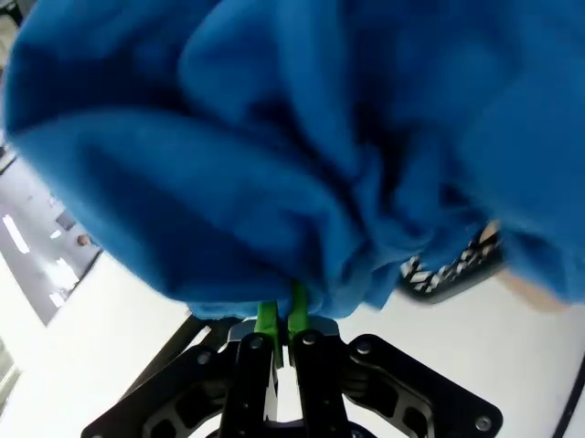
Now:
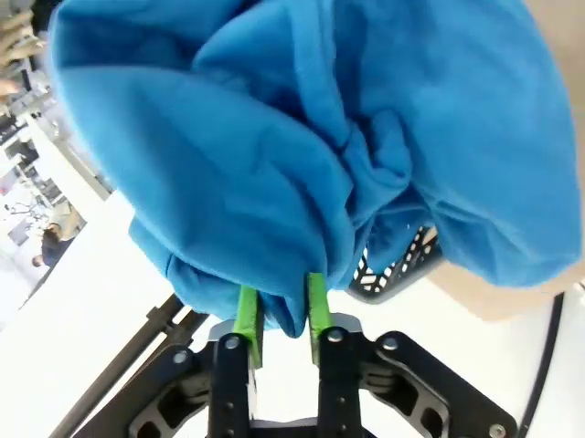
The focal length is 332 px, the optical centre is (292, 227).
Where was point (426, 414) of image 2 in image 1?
on the gripper
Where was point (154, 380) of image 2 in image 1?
on the gripper
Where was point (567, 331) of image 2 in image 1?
out of view
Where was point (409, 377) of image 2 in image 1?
on the gripper
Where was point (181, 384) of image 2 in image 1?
on the gripper
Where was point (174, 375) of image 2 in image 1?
on the gripper
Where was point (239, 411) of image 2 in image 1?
on the gripper
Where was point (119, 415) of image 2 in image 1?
on the gripper
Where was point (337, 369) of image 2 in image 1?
on the gripper
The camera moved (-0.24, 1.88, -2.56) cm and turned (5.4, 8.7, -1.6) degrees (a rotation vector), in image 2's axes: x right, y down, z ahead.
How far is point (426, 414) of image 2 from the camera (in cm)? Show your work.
In image 1: it moves with the camera, so can't triangulate
Depth by eye ≈ 8.6 cm
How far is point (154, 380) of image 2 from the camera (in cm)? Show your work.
In image 1: it moves with the camera, so can't triangulate
Depth by eye ≈ 8.9 cm
